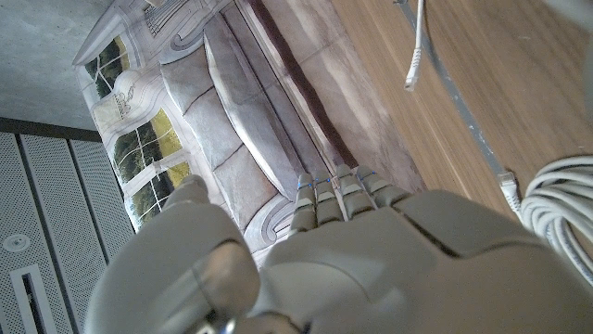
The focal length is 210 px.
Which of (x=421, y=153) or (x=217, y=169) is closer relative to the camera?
(x=421, y=153)

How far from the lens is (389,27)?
1.068 ft

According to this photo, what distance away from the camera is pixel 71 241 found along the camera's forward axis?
106.4 cm

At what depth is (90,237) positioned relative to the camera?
113.1 cm

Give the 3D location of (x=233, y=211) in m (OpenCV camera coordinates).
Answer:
(-0.173, 0.106, 0.615)

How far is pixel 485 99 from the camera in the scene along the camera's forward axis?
0.692 feet

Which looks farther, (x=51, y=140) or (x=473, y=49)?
(x=51, y=140)

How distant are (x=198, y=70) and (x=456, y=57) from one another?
0.653 m

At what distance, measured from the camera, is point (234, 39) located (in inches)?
24.51

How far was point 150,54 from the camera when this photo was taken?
71.8 cm

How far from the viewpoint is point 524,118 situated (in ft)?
0.584

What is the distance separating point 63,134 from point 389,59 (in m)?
1.730

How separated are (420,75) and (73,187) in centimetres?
166.1

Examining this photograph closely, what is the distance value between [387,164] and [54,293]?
4.906ft

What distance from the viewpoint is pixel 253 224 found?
23.23 inches

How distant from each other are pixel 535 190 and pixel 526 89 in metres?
0.082

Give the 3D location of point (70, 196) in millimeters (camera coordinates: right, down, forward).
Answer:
(-1212, 121, 1131)

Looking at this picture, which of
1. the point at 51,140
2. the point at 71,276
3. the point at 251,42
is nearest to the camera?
the point at 251,42

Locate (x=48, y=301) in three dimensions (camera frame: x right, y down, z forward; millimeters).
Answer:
(-1091, 534, 926)

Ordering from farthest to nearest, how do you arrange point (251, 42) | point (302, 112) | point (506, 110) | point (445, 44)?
1. point (251, 42)
2. point (302, 112)
3. point (445, 44)
4. point (506, 110)

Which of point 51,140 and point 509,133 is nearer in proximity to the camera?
point 509,133

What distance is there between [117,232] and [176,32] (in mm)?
1150

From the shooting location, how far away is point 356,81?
1.746 feet
